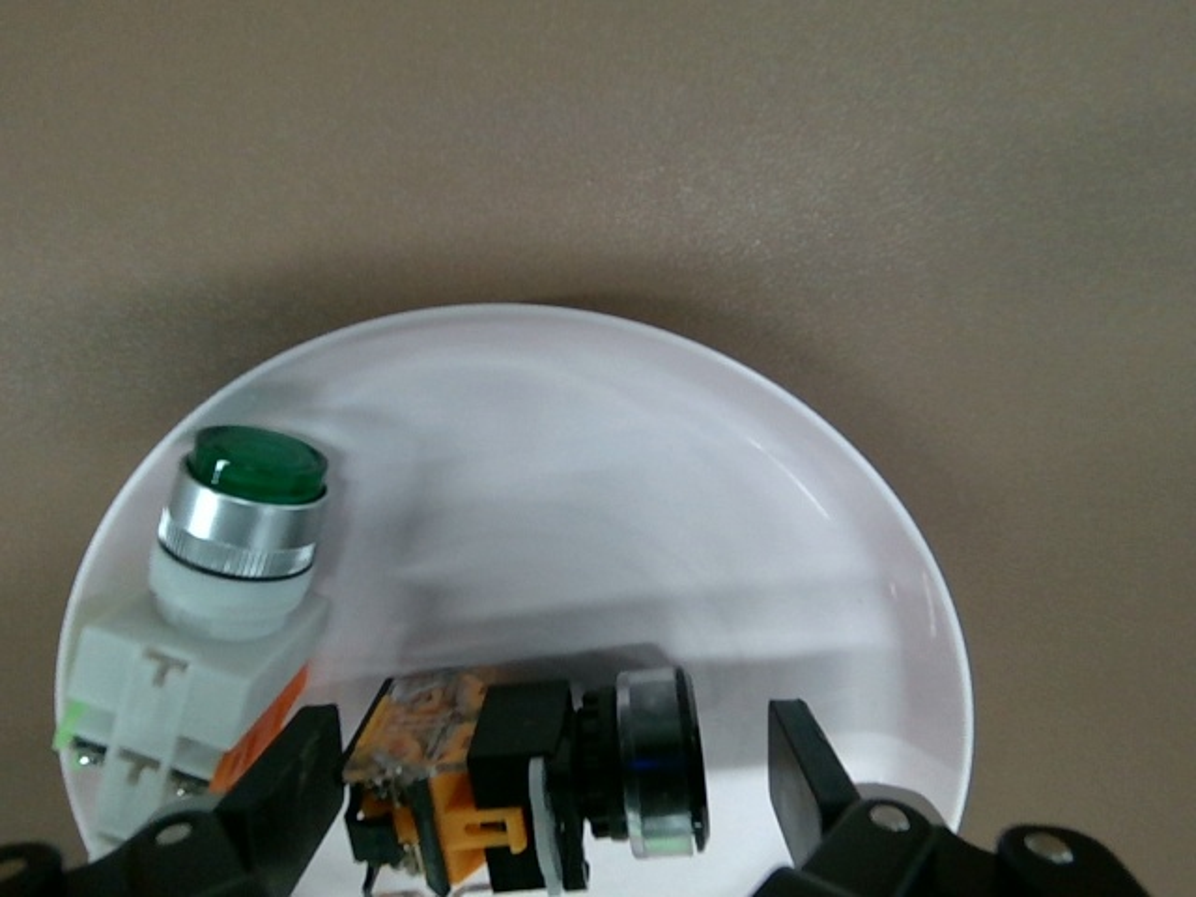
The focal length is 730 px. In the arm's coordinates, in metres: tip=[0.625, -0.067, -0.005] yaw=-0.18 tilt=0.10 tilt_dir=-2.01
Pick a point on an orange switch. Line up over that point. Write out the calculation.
Orange switch: pixel (533, 767)
Spot straight below the gripper: (554, 714)
Error right in the picture ~ -0.001 m
Error up in the picture ~ 0.010 m, ignoring height (the point only appears below the landing spot because of the viewpoint)
Picture right, in the arm's axes = (cos(yaw), sin(yaw)) = (cos(-0.18), sin(-0.18)) = (0.984, -0.179)
Picture up, in the arm's axes = (-sin(yaw), cos(yaw)) = (0.179, 0.984)
Move = error right * picture right + error up * picture up = -0.001 * (0.984, -0.179) + 0.010 * (0.179, 0.984) = (0.001, 0.010) m
New position = tip + move = (0.625, -0.067) + (0.001, 0.010) = (0.626, -0.057) m
Distance to move = sqrt(0.001**2 + 0.010**2) = 0.010 m
Lined up before the move (within 0.02 m)? 0.010 < 0.02, so yes
